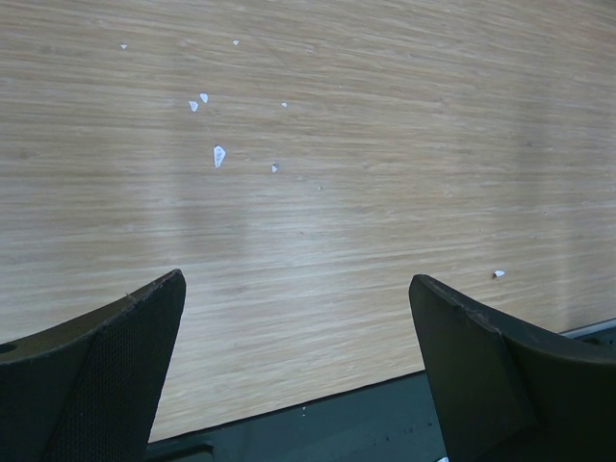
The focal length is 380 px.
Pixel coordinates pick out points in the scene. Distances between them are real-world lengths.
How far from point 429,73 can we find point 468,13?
84 mm

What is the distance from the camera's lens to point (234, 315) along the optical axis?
12.33 inches

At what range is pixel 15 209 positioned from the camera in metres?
0.245

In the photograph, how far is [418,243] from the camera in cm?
38.7

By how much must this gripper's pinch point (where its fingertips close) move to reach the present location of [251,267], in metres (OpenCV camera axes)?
(-0.044, 0.010, 0.166)

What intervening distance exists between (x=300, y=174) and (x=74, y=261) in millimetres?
183

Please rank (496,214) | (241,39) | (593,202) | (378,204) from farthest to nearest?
1. (593,202)
2. (496,214)
3. (378,204)
4. (241,39)

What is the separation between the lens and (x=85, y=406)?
7.8cm

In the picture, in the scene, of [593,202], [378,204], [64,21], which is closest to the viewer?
[64,21]

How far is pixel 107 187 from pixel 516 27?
0.452 meters

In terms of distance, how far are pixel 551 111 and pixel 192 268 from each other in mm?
456

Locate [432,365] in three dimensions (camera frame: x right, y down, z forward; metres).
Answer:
(0.041, 0.044, 0.125)

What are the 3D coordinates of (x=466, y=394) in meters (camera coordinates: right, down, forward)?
(0.042, 0.043, 0.100)

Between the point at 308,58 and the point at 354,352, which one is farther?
the point at 354,352

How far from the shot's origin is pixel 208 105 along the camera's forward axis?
0.290 metres

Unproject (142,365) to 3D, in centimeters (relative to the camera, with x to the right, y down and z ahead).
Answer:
(-4.7, 3.8, 10.7)

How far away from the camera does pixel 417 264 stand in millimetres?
389

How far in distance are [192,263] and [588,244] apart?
0.521m

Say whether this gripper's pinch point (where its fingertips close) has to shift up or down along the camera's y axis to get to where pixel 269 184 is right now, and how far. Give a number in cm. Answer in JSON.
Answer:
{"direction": "up", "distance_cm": 5.9}

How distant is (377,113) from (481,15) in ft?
0.568

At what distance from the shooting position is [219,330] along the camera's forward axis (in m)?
0.309

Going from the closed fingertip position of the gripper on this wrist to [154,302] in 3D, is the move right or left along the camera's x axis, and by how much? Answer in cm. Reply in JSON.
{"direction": "left", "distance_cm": 4.4}

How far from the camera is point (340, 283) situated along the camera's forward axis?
352 millimetres

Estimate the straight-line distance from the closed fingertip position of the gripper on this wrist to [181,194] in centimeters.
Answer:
17.4

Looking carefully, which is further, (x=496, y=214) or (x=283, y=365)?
(x=496, y=214)

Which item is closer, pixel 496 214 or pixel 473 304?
pixel 473 304

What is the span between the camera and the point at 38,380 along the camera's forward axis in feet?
0.210
